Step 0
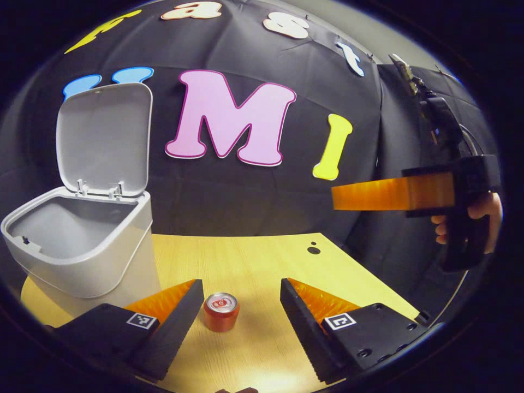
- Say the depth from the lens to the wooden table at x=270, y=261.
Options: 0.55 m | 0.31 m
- 0.55 m
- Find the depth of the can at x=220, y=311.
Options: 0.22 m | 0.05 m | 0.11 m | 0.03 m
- 0.22 m
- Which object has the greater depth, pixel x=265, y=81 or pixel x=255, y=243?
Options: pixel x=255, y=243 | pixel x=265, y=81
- pixel x=255, y=243
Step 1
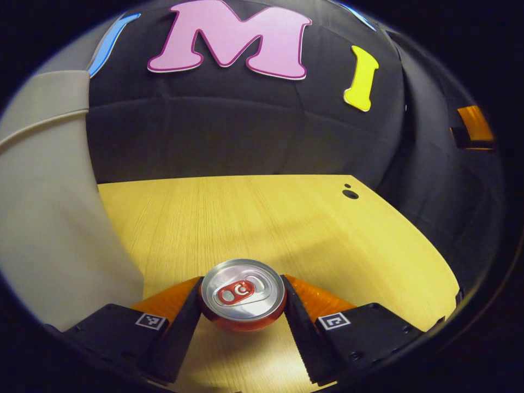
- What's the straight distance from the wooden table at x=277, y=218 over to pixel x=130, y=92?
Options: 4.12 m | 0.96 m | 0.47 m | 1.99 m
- 0.47 m
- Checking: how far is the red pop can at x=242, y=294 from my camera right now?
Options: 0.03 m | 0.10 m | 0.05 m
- 0.10 m
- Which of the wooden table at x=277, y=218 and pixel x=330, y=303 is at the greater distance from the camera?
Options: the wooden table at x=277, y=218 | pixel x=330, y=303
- the wooden table at x=277, y=218
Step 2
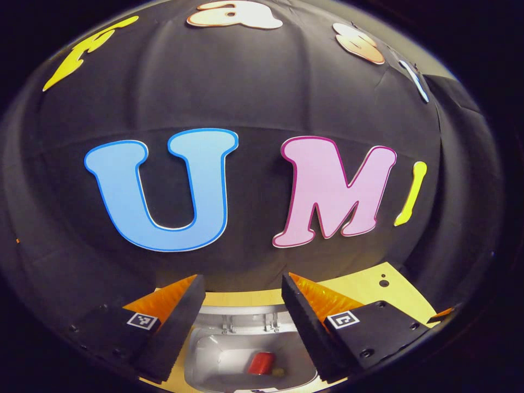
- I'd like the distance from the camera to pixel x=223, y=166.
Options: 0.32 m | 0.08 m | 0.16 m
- 0.32 m
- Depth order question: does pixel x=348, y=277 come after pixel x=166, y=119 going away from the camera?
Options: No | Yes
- Yes
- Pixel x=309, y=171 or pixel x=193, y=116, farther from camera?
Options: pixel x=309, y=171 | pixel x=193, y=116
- pixel x=309, y=171
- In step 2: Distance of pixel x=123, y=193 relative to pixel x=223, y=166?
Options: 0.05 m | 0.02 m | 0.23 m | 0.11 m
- 0.23 m
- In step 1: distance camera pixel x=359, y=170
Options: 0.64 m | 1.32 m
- 0.64 m
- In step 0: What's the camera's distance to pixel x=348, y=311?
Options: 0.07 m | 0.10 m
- 0.07 m
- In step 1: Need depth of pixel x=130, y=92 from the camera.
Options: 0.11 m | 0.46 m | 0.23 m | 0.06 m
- 0.23 m
